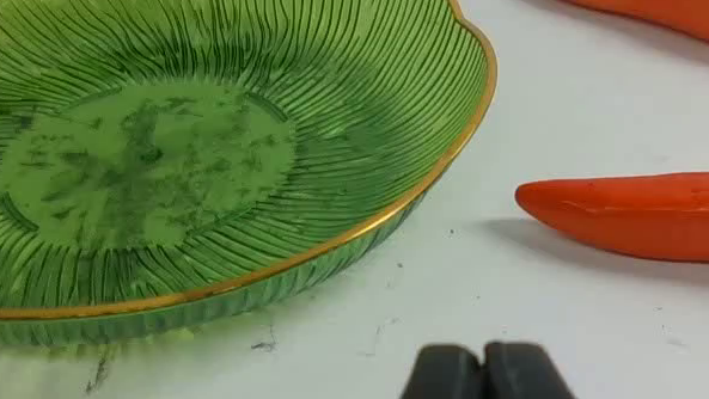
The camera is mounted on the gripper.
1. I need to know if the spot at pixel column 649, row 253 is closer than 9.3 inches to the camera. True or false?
False.
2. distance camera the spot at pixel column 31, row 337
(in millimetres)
Around 305 millimetres.
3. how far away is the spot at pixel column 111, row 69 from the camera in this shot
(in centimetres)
That's 45.8 centimetres.
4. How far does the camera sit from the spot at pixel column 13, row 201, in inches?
The depth is 15.5 inches.
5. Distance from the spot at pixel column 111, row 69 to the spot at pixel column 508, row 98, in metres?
Just about 0.165 metres.
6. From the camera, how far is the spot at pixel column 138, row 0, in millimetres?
It's 469 millimetres away.
